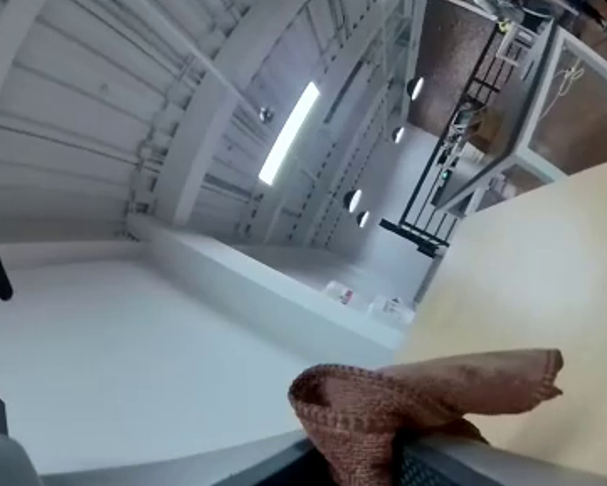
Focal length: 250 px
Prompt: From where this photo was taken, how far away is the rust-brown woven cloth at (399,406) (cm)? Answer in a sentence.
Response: From where the picture was taken, the rust-brown woven cloth at (399,406) is about 7.0 centimeters away.

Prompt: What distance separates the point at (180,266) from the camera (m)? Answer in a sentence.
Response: The distance from the camera to the point at (180,266) is 1.842 meters.

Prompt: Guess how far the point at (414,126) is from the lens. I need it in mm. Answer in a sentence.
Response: The point at (414,126) lies at roughly 4953 millimeters from the camera.

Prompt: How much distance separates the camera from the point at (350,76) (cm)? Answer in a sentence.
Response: Measured from the camera, the point at (350,76) is 406.1 centimeters away.

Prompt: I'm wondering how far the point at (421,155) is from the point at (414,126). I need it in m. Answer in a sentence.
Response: The estimated distance from the point at (421,155) to the point at (414,126) is 0.652 meters.

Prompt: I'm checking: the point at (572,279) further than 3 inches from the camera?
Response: Yes

